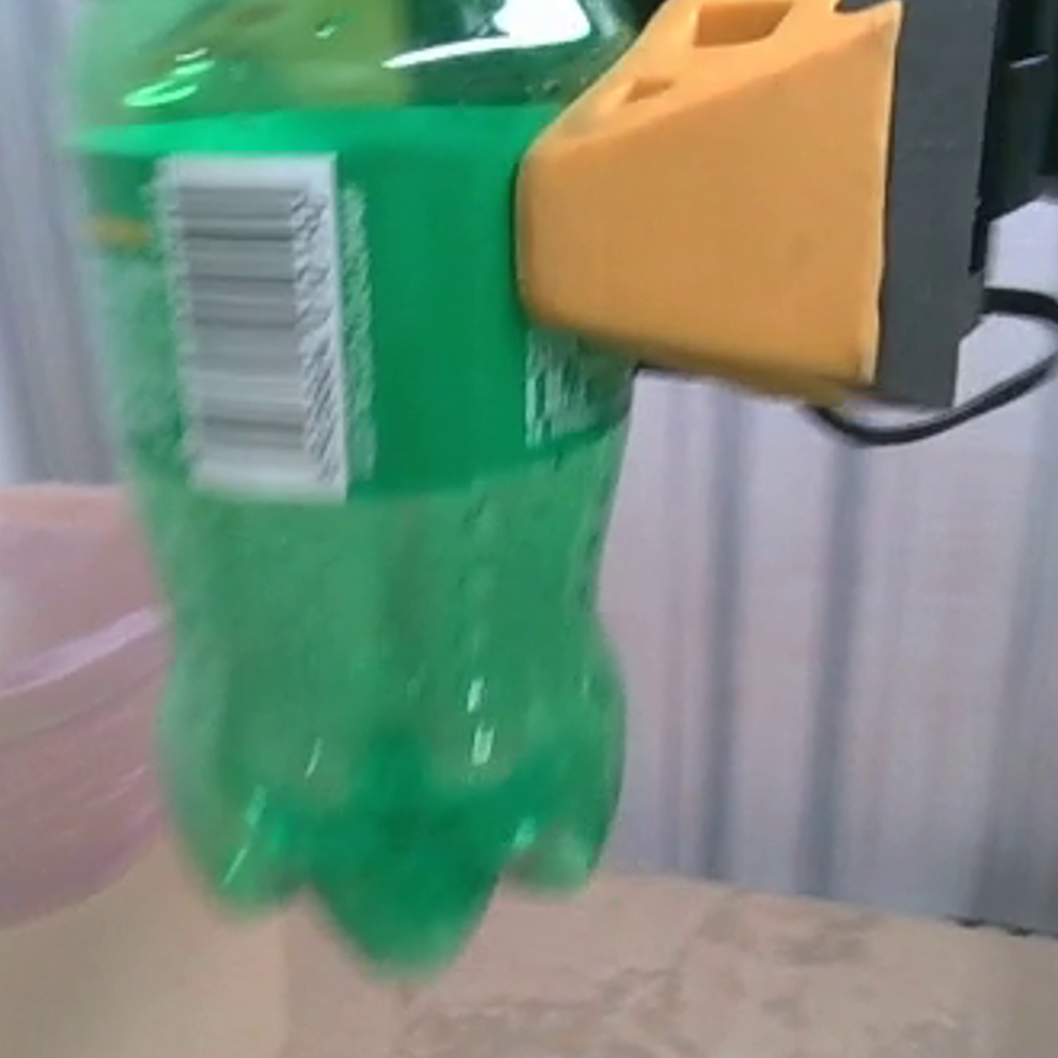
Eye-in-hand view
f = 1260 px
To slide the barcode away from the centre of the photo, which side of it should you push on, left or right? right
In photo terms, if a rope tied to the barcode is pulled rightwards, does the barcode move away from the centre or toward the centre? toward the centre
